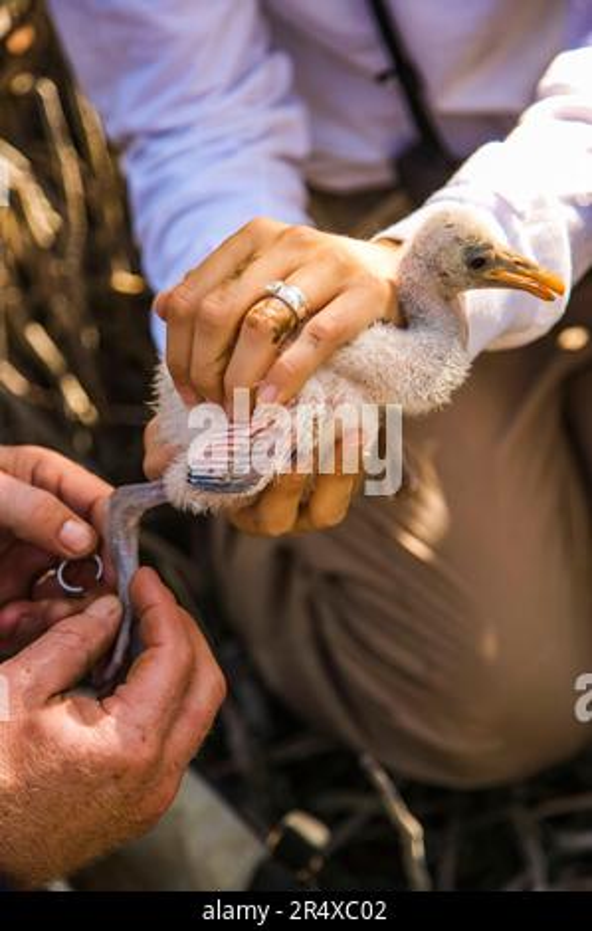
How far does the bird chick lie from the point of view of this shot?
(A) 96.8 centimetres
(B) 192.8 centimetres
A
